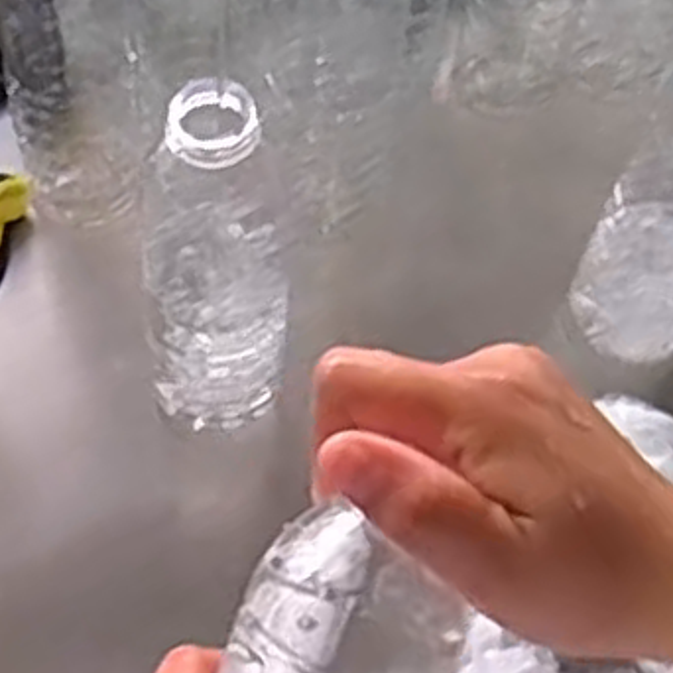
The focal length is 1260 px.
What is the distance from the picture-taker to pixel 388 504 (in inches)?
12.20

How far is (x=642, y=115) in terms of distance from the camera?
0.739m

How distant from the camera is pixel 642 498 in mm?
331

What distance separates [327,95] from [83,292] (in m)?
0.177

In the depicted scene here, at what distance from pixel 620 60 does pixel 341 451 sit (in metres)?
0.489

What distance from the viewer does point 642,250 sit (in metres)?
0.606

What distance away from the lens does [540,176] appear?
2.532ft

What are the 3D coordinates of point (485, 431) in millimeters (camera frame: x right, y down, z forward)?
(37, 24, 320)

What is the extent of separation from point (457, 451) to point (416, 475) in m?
0.017

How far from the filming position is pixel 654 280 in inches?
23.37

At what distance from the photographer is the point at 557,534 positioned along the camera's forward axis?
31.5 cm

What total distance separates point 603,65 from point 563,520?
476 mm

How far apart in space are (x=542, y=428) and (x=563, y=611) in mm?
46

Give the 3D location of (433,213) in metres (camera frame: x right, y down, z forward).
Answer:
(0.056, -0.072, 0.747)

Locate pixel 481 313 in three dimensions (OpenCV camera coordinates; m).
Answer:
(0.090, -0.014, 0.805)

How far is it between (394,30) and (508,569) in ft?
1.378

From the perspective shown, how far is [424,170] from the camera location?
0.728 meters

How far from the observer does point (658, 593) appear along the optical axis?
1.068 feet
